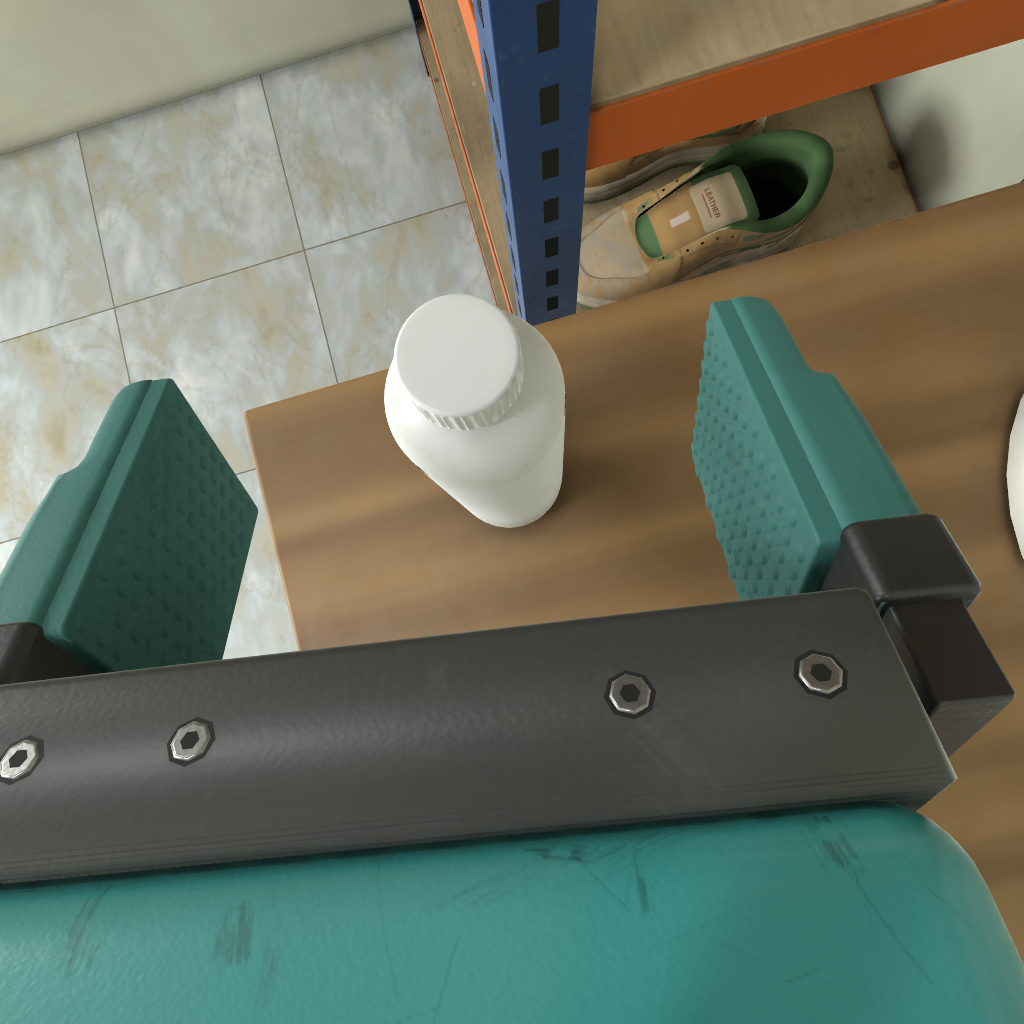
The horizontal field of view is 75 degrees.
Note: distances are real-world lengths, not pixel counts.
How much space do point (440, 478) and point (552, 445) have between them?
0.033 meters

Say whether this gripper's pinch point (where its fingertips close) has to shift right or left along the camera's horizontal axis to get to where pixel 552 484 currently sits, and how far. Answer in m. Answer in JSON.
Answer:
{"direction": "right", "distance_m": 0.027}

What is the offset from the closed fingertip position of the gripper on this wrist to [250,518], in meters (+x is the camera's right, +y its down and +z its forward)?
(-0.045, 0.020, 0.012)

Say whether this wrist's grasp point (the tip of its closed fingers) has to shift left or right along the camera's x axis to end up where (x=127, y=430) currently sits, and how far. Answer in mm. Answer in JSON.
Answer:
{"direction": "left", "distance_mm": 52}

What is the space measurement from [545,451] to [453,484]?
2.7cm

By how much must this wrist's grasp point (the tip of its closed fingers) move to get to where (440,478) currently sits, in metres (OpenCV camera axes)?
(-0.008, 0.009, 0.050)

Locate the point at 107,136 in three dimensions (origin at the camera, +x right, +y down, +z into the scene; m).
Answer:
(-0.836, -0.776, 1.363)

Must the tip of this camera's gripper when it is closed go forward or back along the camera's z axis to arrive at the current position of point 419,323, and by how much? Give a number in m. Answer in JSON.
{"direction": "forward", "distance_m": 0.021}

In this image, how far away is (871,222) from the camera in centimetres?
70.0

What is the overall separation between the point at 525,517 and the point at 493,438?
118mm

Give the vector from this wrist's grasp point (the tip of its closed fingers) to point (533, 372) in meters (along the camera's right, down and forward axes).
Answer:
(0.017, -0.017, 0.037)

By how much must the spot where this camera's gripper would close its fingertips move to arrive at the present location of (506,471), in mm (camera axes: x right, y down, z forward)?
(10, 8, 46)

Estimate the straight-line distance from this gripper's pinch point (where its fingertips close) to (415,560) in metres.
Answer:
0.197

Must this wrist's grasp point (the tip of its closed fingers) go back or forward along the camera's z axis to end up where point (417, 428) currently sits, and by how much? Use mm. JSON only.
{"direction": "forward", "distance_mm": 38}

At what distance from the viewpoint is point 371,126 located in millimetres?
1325

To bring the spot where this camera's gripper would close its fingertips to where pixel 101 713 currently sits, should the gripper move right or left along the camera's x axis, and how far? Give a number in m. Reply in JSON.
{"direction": "left", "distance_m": 0.031}

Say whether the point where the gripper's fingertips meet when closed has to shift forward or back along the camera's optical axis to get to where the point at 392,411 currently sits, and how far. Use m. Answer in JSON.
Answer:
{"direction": "forward", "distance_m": 0.042}

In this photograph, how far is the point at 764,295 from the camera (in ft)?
1.055

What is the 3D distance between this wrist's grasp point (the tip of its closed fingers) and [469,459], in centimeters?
3.8

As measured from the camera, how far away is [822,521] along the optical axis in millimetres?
81
